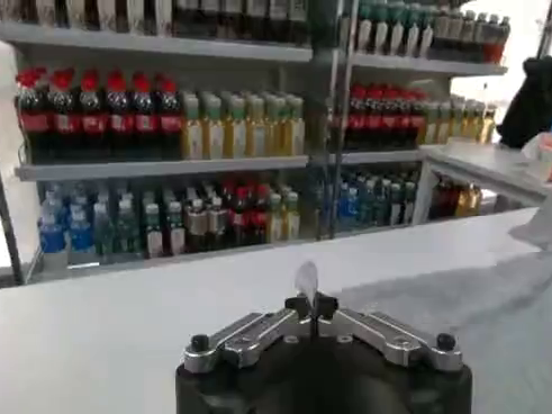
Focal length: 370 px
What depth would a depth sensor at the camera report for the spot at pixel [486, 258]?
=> 52.6 cm
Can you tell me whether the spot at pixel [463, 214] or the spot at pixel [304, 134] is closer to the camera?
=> the spot at pixel [304, 134]
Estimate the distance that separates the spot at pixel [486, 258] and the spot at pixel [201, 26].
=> 103.8 cm
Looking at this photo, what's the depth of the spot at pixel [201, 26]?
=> 115.4 cm
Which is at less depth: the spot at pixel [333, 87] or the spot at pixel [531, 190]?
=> the spot at pixel [531, 190]
